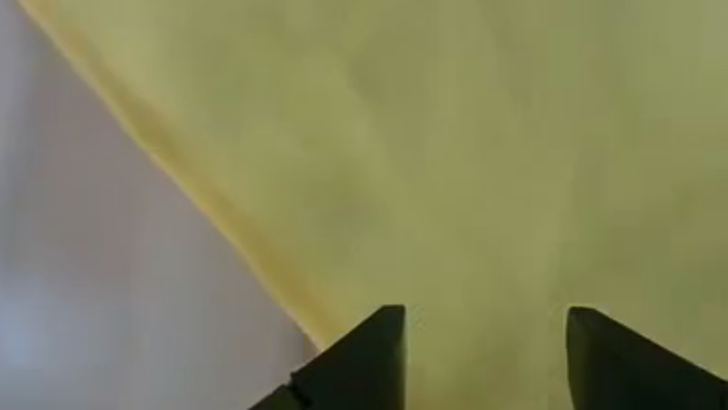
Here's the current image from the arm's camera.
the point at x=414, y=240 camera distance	150 millimeters
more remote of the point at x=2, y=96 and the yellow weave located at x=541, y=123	the point at x=2, y=96
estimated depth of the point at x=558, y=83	149 millimeters
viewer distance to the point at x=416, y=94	161 millimeters
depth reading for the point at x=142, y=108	189 millimeters
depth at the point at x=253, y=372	154 millimeters
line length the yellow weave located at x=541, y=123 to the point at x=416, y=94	33 millimeters
